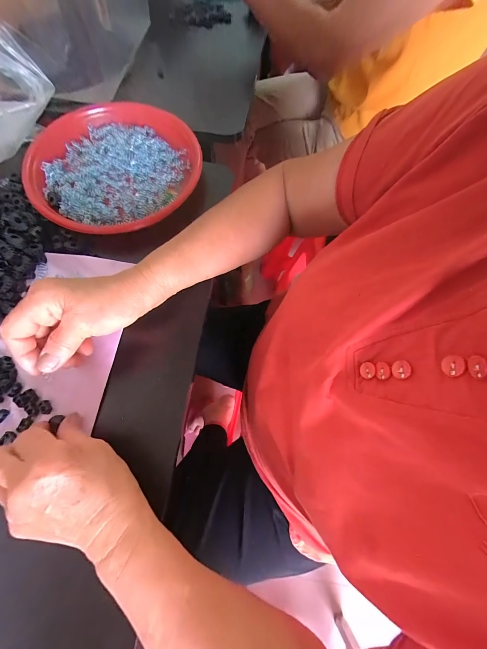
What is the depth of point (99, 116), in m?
0.357
